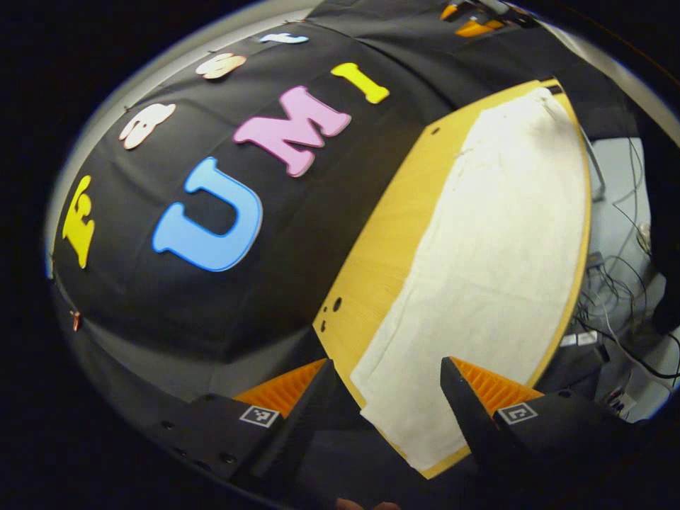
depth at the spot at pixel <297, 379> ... 11 cm.
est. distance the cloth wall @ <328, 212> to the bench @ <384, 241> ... 24 cm.
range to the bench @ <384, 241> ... 68 cm.
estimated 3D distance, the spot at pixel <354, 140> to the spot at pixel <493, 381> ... 91 cm.
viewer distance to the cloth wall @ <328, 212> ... 79 cm.
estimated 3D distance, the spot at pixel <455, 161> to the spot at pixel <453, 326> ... 54 cm.
